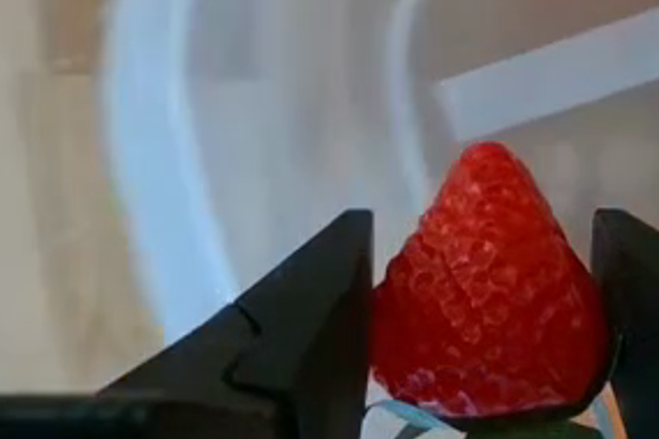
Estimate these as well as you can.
Do you know how wide the red strawberry is? Use a full sentence.
=> The red strawberry is roughly 2.5 cm across.
camera to the red strawberry distance pls
Use a full sentence.
=> The red strawberry is at a depth of 8.6 cm.
